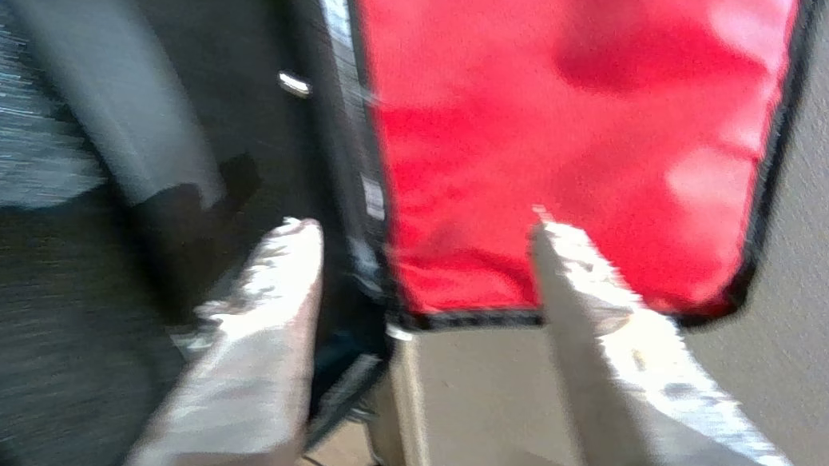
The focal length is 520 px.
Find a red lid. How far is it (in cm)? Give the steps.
Position in the image: (552, 98)
Edges: (381, 146), (765, 146)
Apparent size = 765 - 381 = 384 px
Physical size ~ 18.1 cm
Depth = focal length * physical size / apparent size = 520 * 18.1 / 384 = 24.5 cm
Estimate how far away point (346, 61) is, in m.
0.25
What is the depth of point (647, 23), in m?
0.22
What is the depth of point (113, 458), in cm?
22.3
